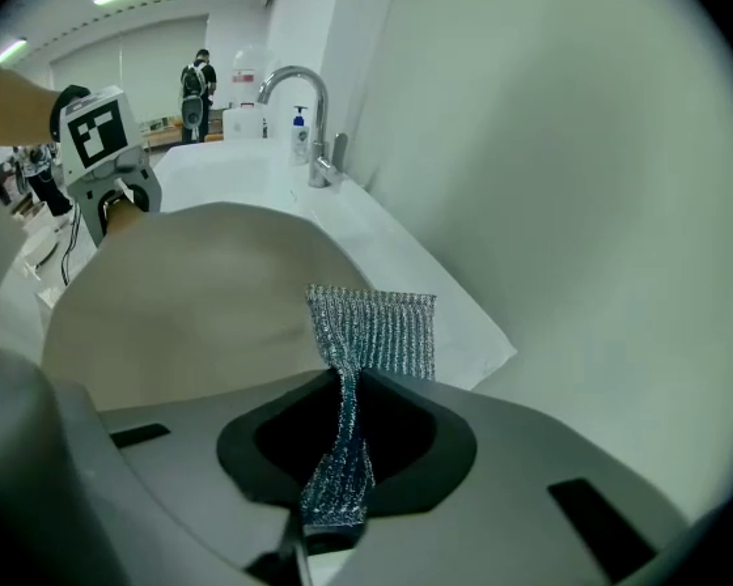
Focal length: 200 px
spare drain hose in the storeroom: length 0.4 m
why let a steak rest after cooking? So it keeps its juices
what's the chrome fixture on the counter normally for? Running water for washing
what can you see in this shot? A striped scrubbing cloth in the gripper, a large beige round object, a sink with a chrome faucet, a pump bottle, another hand-held gripper with a marker, and people in the background.
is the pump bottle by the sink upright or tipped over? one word Upright
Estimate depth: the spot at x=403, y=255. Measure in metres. 0.312m
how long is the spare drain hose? The spare drain hose is 0.4 m long.
